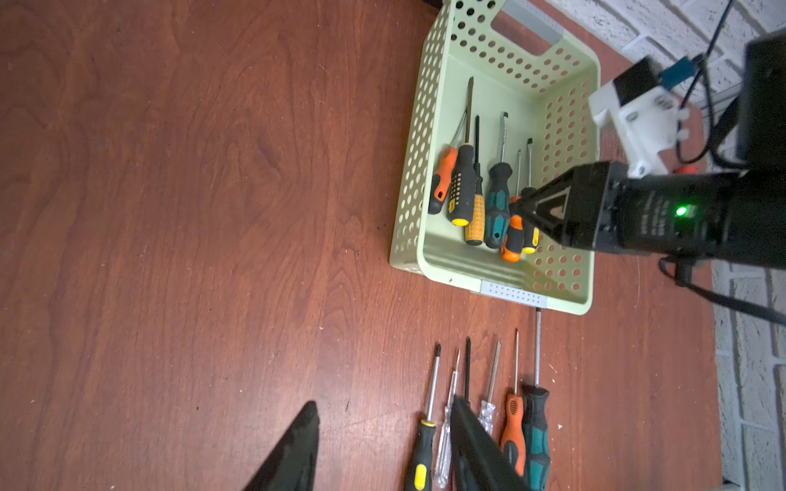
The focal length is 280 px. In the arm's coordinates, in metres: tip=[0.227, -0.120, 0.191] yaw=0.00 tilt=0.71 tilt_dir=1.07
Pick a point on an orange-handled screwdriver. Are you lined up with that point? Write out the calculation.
Orange-handled screwdriver: pixel (440, 181)
Going straight down, the gripper lands at: (316, 331)
Gap right in the picture ≈ 0.128 m
Gap up in the picture ≈ 0.149 m
Picture right, in the arm's axes = (cos(yaw), sin(yaw)) = (cos(0.00), sin(0.00)) = (1.000, 0.000)
Picture up, in the arm's axes = (-sin(yaw), cos(yaw)) = (0.000, 1.000)
Move = gap right * picture right + gap up * picture up = 0.128 * (1.000, 0.000) + 0.149 * (0.000, 1.000) = (0.128, 0.149) m
Target = tip + move = (0.227, -0.120) + (0.128, 0.149) = (0.355, 0.029) m
Length of the move = sqrt(0.128^2 + 0.149^2) = 0.196 m
Lined up (within 0.02 m)? 0.196 >= 0.02, so no
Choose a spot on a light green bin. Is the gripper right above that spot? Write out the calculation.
Light green bin: pixel (541, 87)
Going straight down, the gripper lands at: (316, 331)
Gap right in the picture ≈ 0.293 m
Gap up in the picture ≈ 0.297 m
Picture right, in the arm's axes = (cos(yaw), sin(yaw)) = (cos(0.00), sin(0.00)) = (1.000, 0.000)
Picture up, in the arm's axes = (-sin(yaw), cos(yaw)) = (0.000, 1.000)
Move = gap right * picture right + gap up * picture up = 0.293 * (1.000, 0.000) + 0.297 * (0.000, 1.000) = (0.293, 0.297) m
Target = tip + move = (0.227, -0.120) + (0.293, 0.297) = (0.520, 0.177) m
Length of the move = sqrt(0.293^2 + 0.297^2) = 0.417 m
Lined up (within 0.02 m)? 0.417 >= 0.02, so no
